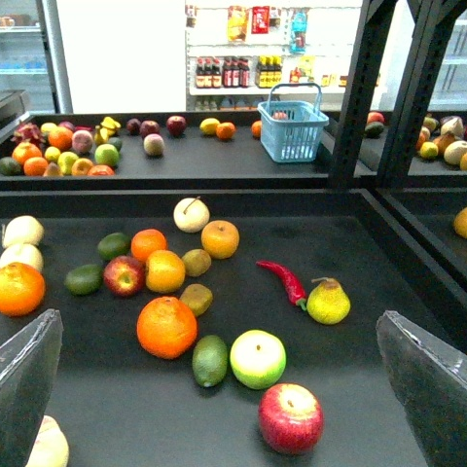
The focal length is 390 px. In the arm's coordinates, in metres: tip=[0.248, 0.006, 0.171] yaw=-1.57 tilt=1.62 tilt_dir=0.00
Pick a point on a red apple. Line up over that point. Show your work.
Red apple: pixel (291, 419)
Spot straight below the gripper: below the picture
Error right in the picture ≈ 0.112 m
Error up in the picture ≈ 0.237 m
Picture right, in the arm's axes = (cos(yaw), sin(yaw)) = (cos(-1.57), sin(-1.57)) = (0.001, -1.000)
Picture up, in the arm's axes = (-sin(yaw), cos(yaw)) = (1.000, 0.001)
Move = error right × picture right + error up × picture up = 0.112 × (0.001, -1.000) + 0.237 × (1.000, 0.001) = (0.237, -0.112) m
New position = tip + move = (0.248, 0.006) + (0.237, -0.112) = (0.485, -0.106) m
Distance to move = √(0.237² + (-0.112)²) = 0.262 m
Lined up before moving (within 0.02 m)? 0.262 ≥ 0.02, so no
